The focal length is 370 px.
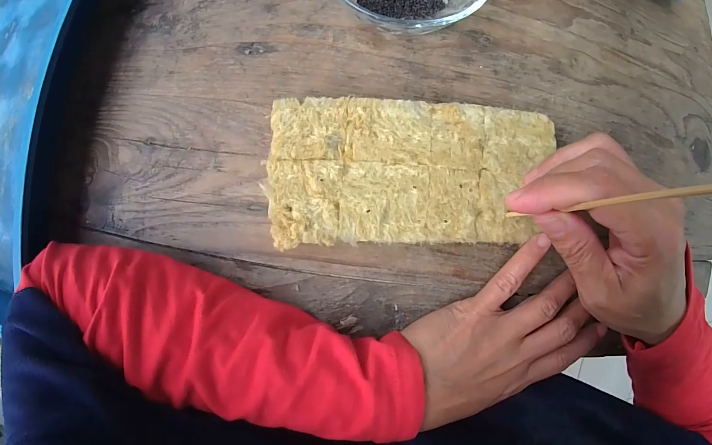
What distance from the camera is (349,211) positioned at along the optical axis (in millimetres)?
177

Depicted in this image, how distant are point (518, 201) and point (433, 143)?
2.25 inches

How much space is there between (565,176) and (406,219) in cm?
7.9

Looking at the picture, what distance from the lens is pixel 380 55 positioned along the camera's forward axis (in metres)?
0.195

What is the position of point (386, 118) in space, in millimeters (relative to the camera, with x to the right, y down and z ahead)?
(14, -51, 175)

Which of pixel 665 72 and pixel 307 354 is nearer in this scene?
pixel 307 354

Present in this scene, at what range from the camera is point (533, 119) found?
0.584ft

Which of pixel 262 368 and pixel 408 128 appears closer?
pixel 262 368

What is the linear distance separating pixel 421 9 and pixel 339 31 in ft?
0.162

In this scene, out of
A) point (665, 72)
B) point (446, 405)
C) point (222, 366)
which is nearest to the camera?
point (222, 366)

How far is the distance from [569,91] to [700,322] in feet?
0.570

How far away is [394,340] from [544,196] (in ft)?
0.340

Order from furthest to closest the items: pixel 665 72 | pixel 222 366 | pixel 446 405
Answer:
pixel 665 72
pixel 446 405
pixel 222 366

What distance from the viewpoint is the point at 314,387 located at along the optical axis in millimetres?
160

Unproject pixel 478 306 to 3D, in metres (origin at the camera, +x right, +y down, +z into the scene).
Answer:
(0.064, 0.045, 0.183)

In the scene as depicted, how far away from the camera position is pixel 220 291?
171mm

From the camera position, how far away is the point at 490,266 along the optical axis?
19.9 centimetres

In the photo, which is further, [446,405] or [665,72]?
[665,72]

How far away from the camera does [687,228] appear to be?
200 mm

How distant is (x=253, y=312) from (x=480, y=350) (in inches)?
4.62

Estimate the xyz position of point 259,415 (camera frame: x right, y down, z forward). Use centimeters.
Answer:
(-5.1, 9.3, 15.8)

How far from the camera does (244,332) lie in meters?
0.163

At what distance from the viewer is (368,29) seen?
195 millimetres
